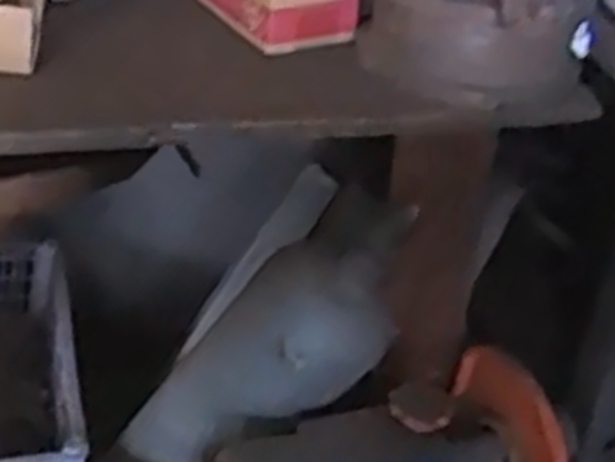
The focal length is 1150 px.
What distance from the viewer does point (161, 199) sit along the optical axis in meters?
1.750

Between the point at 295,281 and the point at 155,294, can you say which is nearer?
the point at 295,281

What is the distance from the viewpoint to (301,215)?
141.0cm

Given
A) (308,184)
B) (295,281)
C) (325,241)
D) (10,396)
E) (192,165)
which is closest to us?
(295,281)

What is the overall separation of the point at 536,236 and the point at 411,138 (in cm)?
47.0

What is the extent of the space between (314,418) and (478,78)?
1.240 feet

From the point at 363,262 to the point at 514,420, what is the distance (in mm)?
252

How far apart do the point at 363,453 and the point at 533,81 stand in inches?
16.03

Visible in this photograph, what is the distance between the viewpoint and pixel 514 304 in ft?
4.964

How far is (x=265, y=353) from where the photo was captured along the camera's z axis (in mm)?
1209

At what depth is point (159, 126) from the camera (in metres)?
1.011

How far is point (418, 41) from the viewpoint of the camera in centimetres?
111.1

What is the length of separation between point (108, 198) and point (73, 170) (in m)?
0.080

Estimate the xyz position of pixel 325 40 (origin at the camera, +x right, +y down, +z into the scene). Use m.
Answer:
(0.018, -0.201, 1.210)

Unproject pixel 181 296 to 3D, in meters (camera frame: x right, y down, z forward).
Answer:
(-0.194, 0.100, 1.760)

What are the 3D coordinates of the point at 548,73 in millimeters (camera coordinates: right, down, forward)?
(222, -145, 1078)

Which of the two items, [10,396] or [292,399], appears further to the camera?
[10,396]

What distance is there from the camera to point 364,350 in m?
1.186

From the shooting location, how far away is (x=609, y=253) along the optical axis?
4.776ft

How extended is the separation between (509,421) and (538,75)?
0.390 meters

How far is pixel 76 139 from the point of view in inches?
40.93

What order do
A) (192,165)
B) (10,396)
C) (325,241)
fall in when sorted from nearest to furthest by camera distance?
(325,241) < (10,396) < (192,165)

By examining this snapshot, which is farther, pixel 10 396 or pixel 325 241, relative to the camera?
pixel 10 396
